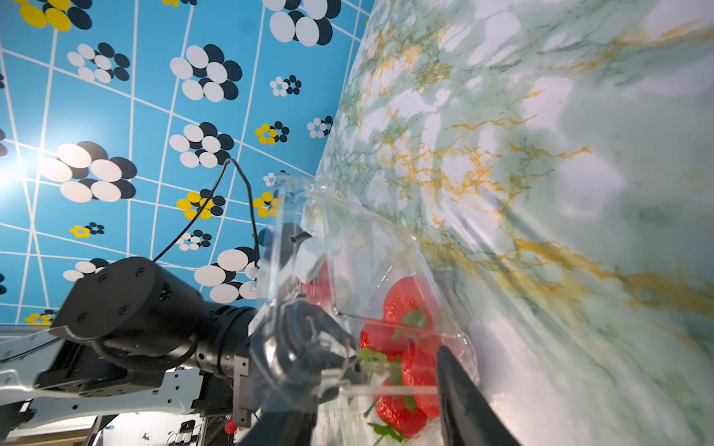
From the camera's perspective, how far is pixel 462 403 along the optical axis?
6.8 centimetres

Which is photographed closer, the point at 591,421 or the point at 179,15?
the point at 591,421

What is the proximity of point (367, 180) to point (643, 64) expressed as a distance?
0.238m

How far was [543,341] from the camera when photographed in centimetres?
11.7

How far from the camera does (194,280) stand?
72.2 centimetres

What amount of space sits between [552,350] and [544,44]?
0.514ft

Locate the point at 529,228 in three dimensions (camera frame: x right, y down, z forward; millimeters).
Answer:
(85, 5, 133)

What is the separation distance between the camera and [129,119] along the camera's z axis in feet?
1.615

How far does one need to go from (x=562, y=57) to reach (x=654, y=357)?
0.453 feet

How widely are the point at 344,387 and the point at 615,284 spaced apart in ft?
0.371

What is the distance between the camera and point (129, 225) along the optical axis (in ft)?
1.943

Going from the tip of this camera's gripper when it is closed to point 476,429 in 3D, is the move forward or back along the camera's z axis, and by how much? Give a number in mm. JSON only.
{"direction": "back", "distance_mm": 35}

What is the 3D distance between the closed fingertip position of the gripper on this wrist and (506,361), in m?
0.080

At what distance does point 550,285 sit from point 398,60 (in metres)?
0.290

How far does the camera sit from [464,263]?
6.44 inches

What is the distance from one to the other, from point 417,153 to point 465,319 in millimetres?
140

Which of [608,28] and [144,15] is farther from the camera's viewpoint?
[144,15]

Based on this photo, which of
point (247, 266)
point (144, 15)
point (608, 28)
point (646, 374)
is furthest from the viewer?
point (247, 266)

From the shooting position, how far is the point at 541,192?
132 mm

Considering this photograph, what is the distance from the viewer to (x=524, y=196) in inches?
5.46

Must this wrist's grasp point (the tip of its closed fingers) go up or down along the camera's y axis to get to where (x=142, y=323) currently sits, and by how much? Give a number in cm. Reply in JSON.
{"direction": "down", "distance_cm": 2.1}

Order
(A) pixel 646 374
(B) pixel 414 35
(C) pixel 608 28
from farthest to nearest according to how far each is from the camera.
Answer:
1. (B) pixel 414 35
2. (C) pixel 608 28
3. (A) pixel 646 374

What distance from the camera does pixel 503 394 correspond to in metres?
0.127

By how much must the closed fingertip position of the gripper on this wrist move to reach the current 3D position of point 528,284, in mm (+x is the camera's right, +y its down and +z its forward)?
(80, -19, 33)

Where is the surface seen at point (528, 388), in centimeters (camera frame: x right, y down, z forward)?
(7.5, 7.6, 11.8)

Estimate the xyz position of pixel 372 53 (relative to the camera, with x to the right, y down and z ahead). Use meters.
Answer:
(0.003, -0.245, 0.397)

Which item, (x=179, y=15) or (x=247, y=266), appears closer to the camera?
(x=179, y=15)
